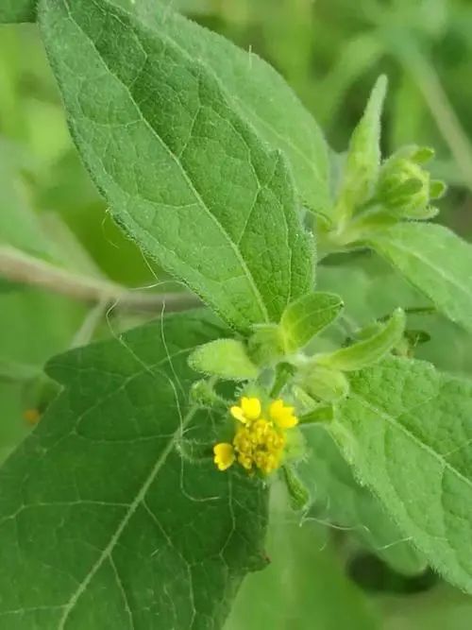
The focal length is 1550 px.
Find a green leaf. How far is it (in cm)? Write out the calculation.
Pixel: (353, 503)
Endpoints: (304, 434), (413, 573)
Size in pixels = √((413 - 304)² + (573 - 434)²) = 177 px
Physical size ≈ 2.2 cm
Depth = focal length · physical size / size in pixels = 1550 · 2.2 / 177 = 19.3 cm
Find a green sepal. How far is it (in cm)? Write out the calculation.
Pixel: (363, 156)
Endpoints: (346, 218), (382, 75)
Size in pixels = √((382 - 346)² + (218 - 75)²) = 147 px
Physical size ≈ 1.6 cm
Depth = focal length · physical size / size in pixels = 1550 · 1.6 / 147 = 16.9 cm
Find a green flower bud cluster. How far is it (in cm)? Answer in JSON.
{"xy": [409, 184], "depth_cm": 16.6}
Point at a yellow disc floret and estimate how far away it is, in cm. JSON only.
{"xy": [257, 436], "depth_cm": 14.9}
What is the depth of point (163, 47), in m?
0.152
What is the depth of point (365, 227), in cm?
17.5
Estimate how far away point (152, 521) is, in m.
0.165
